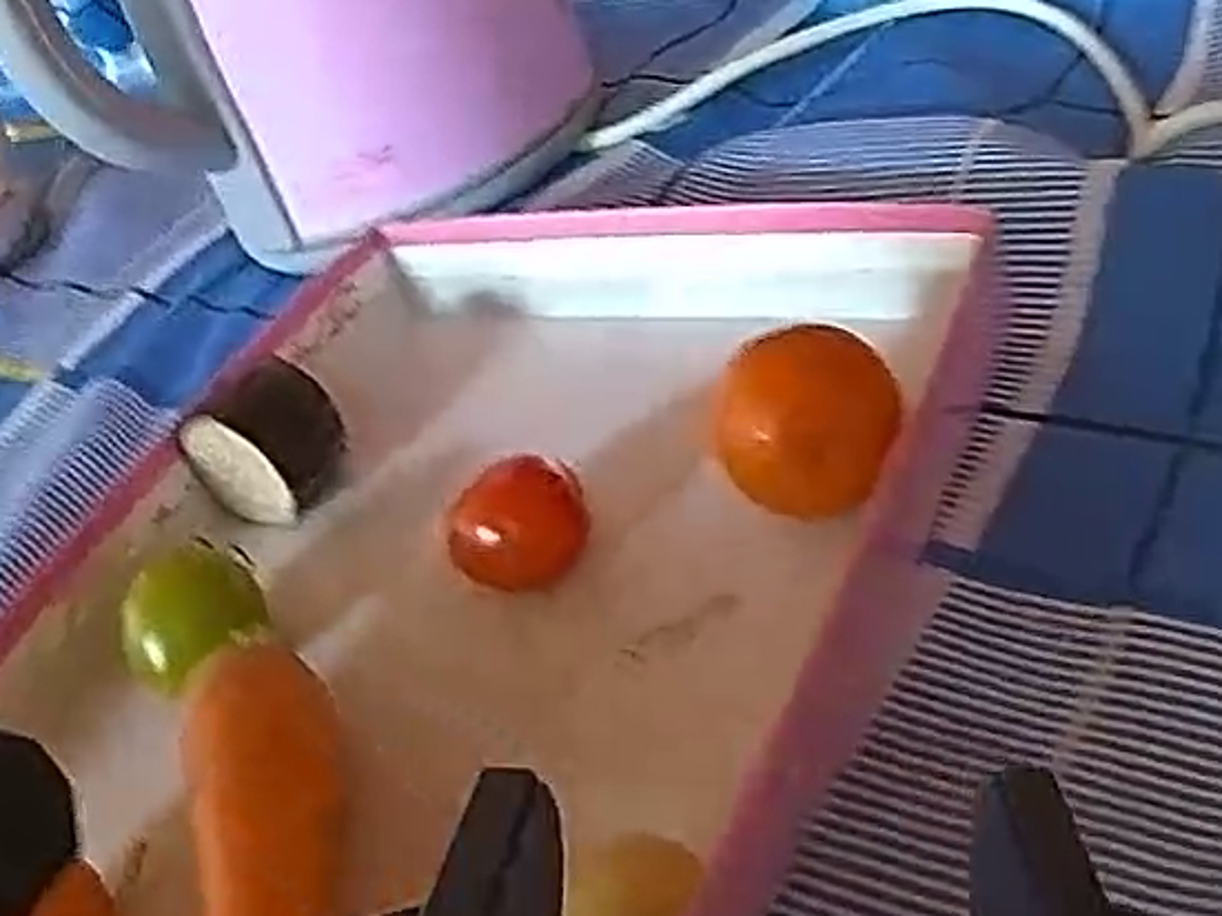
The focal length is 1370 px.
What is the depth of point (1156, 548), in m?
0.266
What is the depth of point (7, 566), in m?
0.336
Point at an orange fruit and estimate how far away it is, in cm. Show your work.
Location: (810, 406)
Opposite edges: (808, 324), (808, 517)
Span in pixels = 517 − 324 = 193 px
Physical span ≈ 3.8 cm
Distance = focal length × physical span ÷ span in pixels = 1370 × 3.8 ÷ 193 = 27.0 cm
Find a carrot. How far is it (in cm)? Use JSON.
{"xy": [256, 737], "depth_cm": 23.4}
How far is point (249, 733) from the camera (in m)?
0.235
